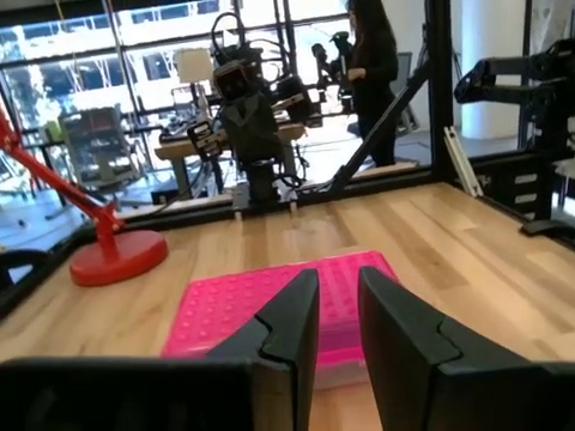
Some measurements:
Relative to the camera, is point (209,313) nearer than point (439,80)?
Yes
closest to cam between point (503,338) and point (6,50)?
Point (503,338)
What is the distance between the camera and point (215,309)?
35.1 centimetres
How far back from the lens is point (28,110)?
405.8 centimetres
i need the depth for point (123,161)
397.6 centimetres
